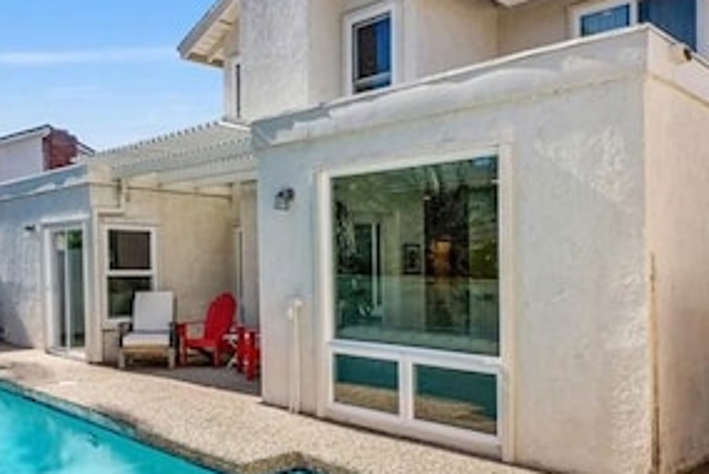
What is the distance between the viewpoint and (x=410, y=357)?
8089 millimetres

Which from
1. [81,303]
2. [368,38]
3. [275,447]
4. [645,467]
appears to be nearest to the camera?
[645,467]

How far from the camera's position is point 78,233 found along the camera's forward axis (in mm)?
14700

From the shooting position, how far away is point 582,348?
6.62 meters

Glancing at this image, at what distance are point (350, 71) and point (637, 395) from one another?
7258 mm

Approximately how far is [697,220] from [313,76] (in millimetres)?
6291

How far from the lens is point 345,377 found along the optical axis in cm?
881

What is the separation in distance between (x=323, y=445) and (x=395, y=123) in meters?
3.71

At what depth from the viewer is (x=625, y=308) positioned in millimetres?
6362

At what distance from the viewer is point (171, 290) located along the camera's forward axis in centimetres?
1521

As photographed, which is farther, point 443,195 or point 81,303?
point 81,303

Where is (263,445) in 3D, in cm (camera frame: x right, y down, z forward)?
(-103, 233, 770)

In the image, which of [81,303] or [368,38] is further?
[81,303]

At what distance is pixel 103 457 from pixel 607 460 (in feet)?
19.7

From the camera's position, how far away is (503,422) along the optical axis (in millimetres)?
7170

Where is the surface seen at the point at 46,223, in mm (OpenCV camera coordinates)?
(-6800, -284, 15288)

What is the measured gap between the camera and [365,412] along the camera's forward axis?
8.56 metres

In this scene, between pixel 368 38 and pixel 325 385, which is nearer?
pixel 325 385

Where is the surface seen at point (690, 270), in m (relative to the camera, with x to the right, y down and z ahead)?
(3.13, 0.34, 6.90)

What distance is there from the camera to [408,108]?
8.04m

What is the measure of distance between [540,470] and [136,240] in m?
10.4

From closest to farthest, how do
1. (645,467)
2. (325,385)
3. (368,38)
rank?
(645,467), (325,385), (368,38)

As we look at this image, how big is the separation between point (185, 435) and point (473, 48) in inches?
302
